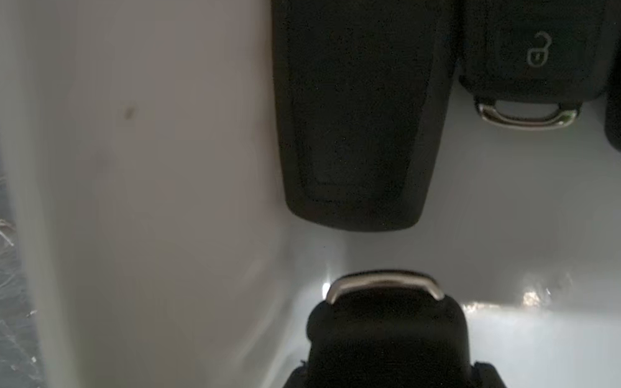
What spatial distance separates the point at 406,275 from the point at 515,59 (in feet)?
0.161

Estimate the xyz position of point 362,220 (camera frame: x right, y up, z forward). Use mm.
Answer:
(13, -5, 96)

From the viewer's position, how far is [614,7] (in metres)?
0.067

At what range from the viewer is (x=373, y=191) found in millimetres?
92

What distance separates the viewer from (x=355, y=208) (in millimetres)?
95

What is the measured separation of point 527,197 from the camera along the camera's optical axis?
0.097m

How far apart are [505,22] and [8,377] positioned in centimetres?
19.8

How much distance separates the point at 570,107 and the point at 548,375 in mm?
73

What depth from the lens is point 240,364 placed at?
0.142 m

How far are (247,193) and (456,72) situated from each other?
0.065 metres

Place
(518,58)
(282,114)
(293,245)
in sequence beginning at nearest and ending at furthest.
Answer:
1. (518,58)
2. (282,114)
3. (293,245)

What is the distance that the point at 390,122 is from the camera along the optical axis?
86 mm

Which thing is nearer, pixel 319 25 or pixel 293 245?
pixel 319 25

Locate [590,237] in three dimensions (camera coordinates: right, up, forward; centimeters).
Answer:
(7.1, -1.1, 9.5)

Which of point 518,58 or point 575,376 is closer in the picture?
point 518,58

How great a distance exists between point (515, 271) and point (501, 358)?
2.5 cm

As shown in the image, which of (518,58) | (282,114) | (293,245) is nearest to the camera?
(518,58)

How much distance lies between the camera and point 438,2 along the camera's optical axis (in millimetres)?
78

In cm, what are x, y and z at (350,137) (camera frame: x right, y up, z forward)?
(0.9, 1.2, 9.0)

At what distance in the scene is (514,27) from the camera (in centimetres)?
7.2

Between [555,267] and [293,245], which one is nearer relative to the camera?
[555,267]

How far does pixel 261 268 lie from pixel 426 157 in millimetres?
62

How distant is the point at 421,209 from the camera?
0.094m
